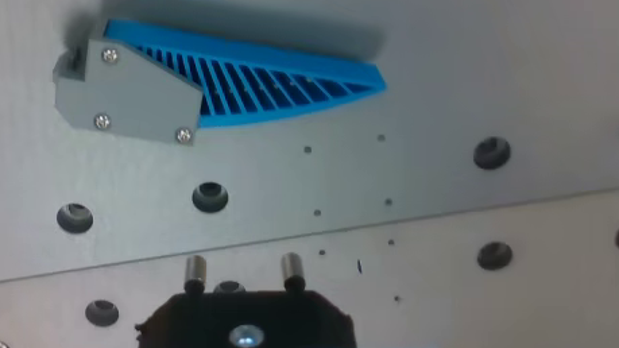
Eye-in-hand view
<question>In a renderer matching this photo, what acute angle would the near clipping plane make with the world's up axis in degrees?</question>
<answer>61°.</answer>
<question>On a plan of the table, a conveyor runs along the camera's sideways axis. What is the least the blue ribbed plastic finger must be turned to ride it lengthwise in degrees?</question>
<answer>13°.</answer>
